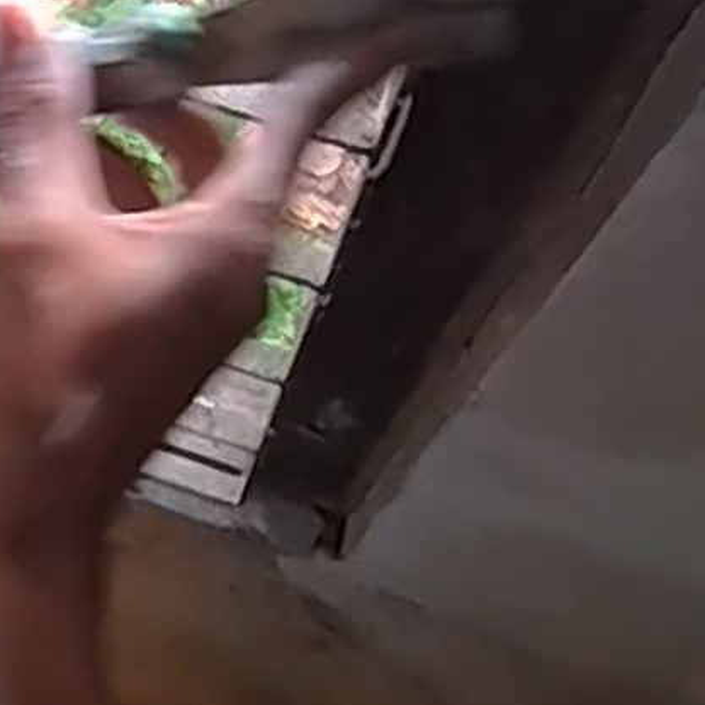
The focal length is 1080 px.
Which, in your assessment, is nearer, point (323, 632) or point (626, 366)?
point (626, 366)

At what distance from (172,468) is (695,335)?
40.5 cm

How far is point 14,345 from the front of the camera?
0.244 metres

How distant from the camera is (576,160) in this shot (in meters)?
0.388

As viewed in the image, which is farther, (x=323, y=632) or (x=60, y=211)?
(x=323, y=632)

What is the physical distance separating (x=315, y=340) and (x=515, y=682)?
46.1cm

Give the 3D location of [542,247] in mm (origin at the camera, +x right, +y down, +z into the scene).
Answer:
(72, -43, 436)

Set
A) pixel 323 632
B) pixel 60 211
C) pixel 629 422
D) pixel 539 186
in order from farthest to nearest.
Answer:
pixel 323 632 → pixel 629 422 → pixel 539 186 → pixel 60 211

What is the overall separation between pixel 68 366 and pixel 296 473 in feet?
1.560

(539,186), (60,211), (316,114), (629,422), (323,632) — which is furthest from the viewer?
(323,632)

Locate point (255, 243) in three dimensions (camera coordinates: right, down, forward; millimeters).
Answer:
(-24, -27, 266)

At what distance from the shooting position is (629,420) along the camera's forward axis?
1.543 feet

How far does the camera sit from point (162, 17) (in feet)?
0.888

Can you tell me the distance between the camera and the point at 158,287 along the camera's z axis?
25.5 centimetres

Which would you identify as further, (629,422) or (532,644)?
(532,644)

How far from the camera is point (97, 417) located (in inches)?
10.09

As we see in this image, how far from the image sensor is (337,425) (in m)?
0.633

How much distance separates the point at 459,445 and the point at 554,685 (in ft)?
1.330

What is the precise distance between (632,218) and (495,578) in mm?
372

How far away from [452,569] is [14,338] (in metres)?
0.493

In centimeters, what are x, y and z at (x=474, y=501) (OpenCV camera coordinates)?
(5.8, 7.2, 58.9)

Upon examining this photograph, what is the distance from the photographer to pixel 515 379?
1.543ft

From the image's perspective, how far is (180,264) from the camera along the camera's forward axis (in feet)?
0.844
